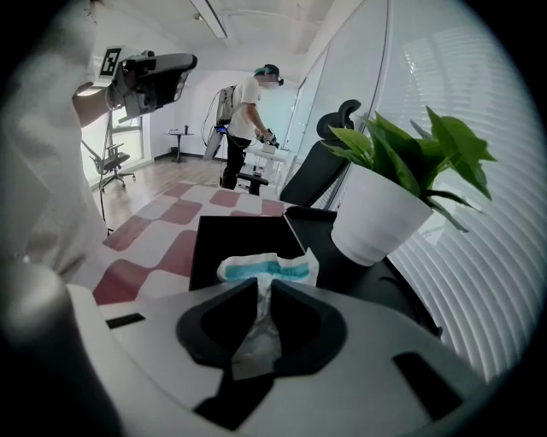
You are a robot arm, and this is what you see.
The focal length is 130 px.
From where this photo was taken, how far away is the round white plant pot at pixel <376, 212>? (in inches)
The depth is 4 inches.
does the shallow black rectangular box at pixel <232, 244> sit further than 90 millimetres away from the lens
yes
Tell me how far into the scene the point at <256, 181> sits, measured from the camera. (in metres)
The point at <256, 181> sits about 0.98 metres away.
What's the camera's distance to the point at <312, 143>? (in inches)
43 inches from the camera.
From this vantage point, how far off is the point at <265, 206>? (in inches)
Roughly 14 inches.
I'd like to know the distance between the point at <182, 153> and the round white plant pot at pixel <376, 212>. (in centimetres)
It comes to 460 centimetres.
